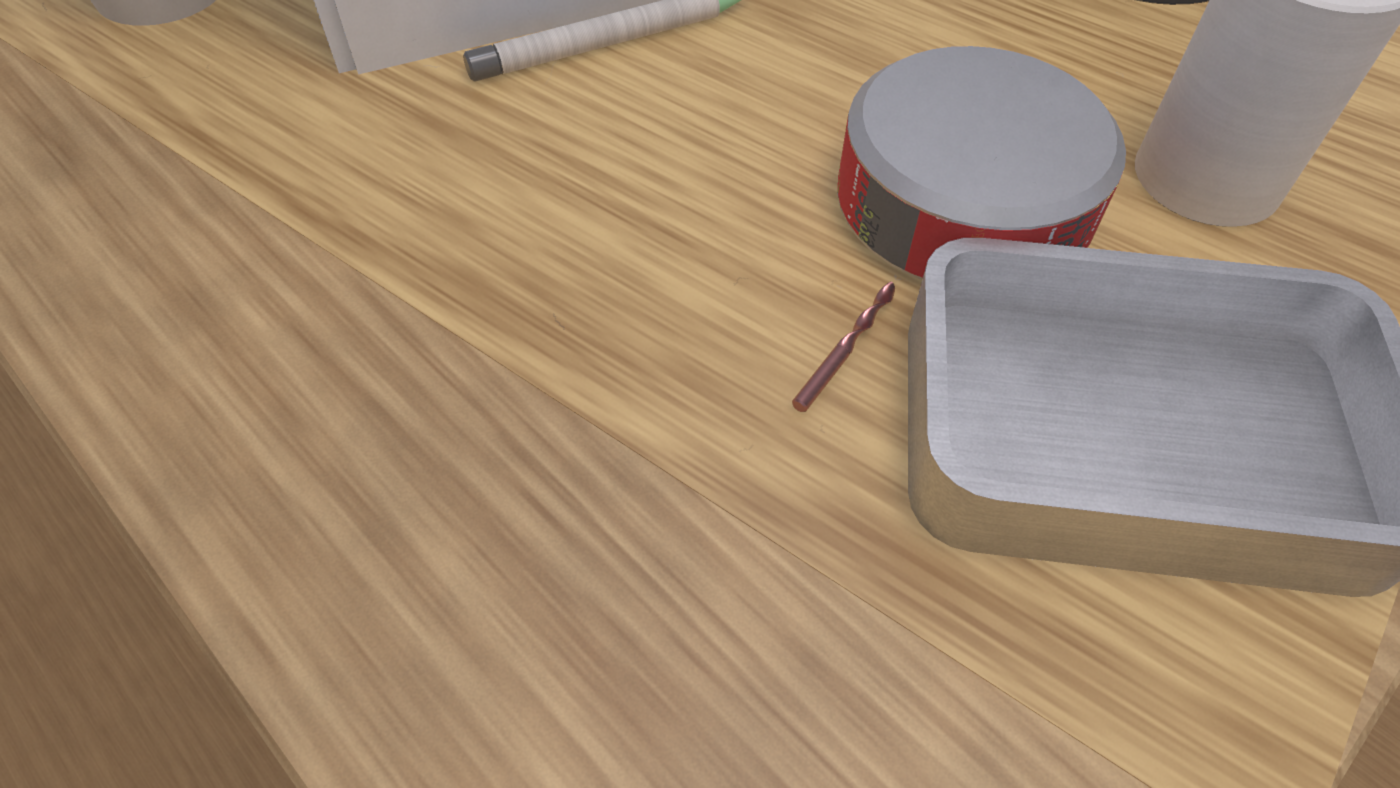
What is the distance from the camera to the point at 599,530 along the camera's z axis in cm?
25.1

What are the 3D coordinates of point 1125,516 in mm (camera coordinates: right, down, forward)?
(99, 29, 225)

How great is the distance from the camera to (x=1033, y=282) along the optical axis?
28.2 cm

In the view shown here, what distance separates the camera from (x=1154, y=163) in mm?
321

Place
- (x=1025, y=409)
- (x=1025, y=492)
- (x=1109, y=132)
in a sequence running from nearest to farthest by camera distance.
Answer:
(x=1025, y=492)
(x=1025, y=409)
(x=1109, y=132)

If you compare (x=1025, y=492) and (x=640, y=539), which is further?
(x=640, y=539)

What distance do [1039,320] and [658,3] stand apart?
0.194 meters

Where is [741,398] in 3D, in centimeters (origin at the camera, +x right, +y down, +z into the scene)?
(1.2, 0.1, 27.6)

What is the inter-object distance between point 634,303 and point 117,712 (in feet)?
3.765

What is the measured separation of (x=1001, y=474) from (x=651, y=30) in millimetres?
223

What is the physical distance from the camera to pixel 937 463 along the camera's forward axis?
0.232 metres

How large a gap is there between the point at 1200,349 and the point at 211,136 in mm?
335

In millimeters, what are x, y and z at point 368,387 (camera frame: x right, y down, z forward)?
(-96, -2, 278)

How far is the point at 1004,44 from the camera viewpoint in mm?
379

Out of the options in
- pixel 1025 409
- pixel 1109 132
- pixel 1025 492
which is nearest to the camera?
pixel 1025 492

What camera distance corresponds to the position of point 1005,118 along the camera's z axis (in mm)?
297

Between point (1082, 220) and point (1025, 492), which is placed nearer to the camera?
point (1025, 492)

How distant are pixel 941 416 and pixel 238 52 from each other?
30.4 centimetres

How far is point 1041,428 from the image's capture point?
267 mm

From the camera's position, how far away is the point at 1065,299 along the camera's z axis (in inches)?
11.26

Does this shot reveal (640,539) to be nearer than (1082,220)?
Yes

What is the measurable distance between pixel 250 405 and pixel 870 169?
19.2 centimetres

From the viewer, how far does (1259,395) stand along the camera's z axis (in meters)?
0.275
